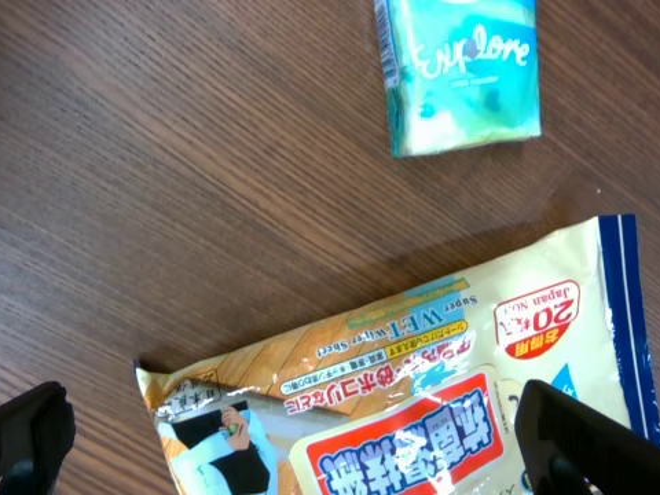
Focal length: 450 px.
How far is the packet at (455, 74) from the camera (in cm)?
16.1
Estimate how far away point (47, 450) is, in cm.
8.6
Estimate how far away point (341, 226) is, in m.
0.197
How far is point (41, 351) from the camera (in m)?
0.199
